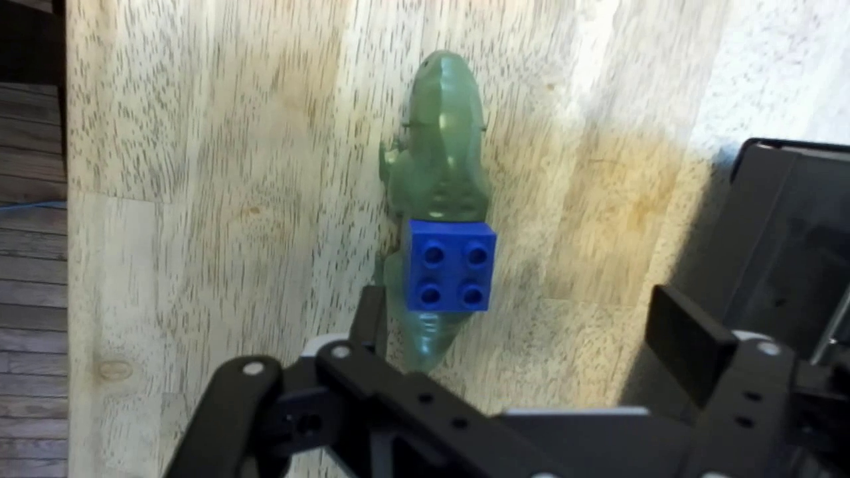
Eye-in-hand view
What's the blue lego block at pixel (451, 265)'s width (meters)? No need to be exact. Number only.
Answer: 0.04
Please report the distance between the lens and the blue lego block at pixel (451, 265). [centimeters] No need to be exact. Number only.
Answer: 20
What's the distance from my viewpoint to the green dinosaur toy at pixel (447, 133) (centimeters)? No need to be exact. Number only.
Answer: 19
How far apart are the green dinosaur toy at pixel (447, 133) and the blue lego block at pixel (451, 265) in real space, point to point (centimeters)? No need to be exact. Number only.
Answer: 5
